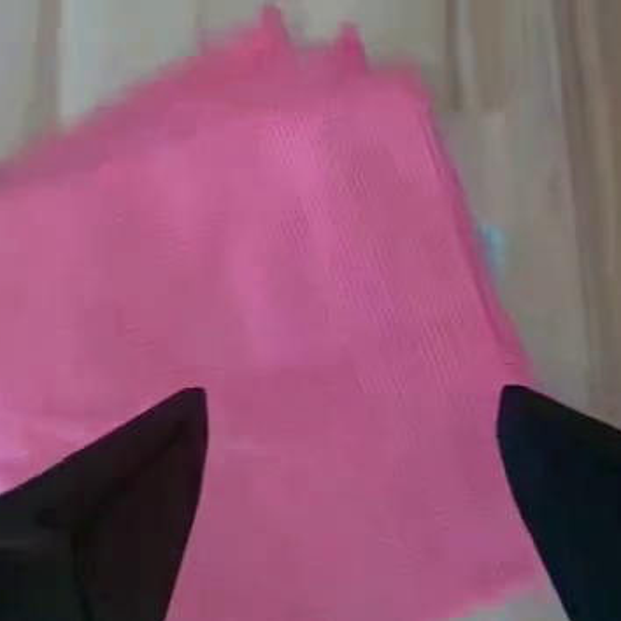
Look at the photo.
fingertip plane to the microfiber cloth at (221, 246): 6.7 centimetres
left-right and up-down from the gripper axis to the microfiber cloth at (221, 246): left: 3.4 centimetres, up: 1.7 centimetres
